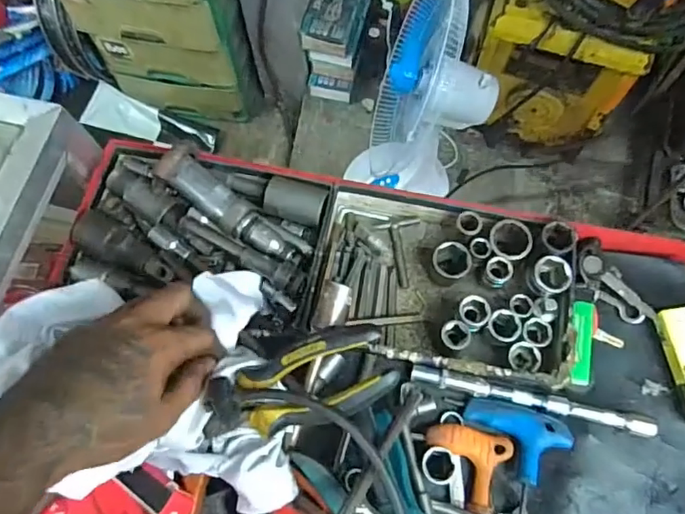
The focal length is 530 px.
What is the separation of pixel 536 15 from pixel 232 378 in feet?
3.123

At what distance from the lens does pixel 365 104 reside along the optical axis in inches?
60.89

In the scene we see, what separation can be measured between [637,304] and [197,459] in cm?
37.4

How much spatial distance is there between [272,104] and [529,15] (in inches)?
32.76

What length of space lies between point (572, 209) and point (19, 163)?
136.6 cm

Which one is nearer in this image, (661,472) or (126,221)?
(661,472)

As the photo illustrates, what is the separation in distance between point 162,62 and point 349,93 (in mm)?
525

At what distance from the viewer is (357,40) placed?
1.446 metres

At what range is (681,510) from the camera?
15.65 inches

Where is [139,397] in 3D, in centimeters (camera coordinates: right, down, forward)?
(-11.7, 8.1, 30.3)

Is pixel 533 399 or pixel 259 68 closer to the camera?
pixel 533 399

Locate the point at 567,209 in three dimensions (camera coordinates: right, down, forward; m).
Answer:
(0.621, -0.132, 1.452)

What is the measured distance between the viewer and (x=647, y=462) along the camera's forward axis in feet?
1.360

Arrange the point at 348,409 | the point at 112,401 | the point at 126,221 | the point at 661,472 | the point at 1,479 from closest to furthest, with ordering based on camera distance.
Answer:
the point at 1,479
the point at 112,401
the point at 348,409
the point at 661,472
the point at 126,221

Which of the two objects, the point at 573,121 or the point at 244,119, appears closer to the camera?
the point at 573,121

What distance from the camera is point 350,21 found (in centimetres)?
138.7

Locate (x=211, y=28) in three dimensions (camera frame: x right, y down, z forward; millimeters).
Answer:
(-326, -567, 1308)

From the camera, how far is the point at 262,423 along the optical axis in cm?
36.3

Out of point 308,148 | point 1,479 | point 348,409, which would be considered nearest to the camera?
point 1,479

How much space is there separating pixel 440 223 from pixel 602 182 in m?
1.151

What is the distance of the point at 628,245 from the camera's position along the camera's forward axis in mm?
470

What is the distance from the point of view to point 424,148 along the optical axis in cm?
129.7

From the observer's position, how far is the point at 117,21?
130.3 cm
